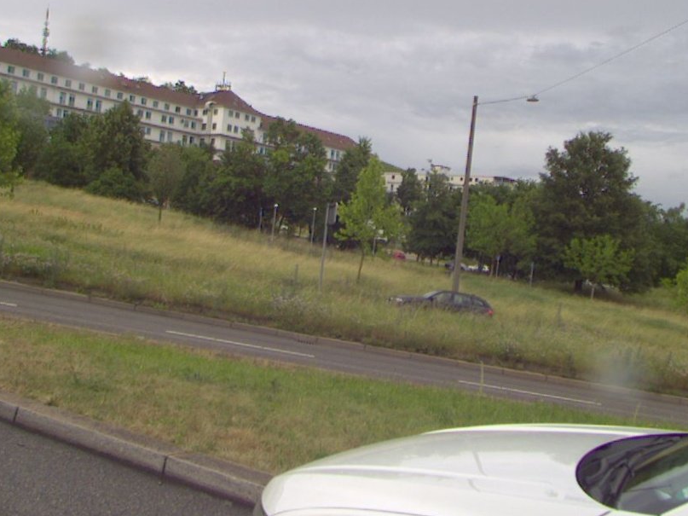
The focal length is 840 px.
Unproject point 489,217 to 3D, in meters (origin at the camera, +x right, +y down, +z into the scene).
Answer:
(11.87, -3.13, 68.28)

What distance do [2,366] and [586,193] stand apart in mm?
73540

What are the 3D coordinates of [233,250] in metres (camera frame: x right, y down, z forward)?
(-7.10, -0.46, 53.95)

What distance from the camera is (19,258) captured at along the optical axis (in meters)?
20.9

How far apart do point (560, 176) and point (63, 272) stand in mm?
62495

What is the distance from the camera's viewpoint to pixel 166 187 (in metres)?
64.1

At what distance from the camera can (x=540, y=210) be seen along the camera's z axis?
76646 mm

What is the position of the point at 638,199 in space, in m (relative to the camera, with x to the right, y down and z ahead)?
(26.84, -5.21, 76.91)

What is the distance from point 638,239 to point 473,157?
4257cm

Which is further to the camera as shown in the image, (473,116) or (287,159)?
(287,159)

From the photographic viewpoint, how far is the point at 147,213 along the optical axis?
79276 mm

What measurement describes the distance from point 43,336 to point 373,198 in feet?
115

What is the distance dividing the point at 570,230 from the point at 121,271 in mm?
58504

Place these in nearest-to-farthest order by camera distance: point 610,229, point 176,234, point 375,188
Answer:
point 375,188, point 176,234, point 610,229

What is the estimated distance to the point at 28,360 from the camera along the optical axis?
885 cm

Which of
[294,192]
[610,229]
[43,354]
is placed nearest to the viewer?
[43,354]

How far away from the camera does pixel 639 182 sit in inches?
3025

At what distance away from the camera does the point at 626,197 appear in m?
77.2

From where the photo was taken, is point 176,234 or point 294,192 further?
point 294,192

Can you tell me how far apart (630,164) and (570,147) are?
18.4ft

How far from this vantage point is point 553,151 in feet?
254

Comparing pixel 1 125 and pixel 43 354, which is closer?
pixel 43 354

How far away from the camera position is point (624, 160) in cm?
7848
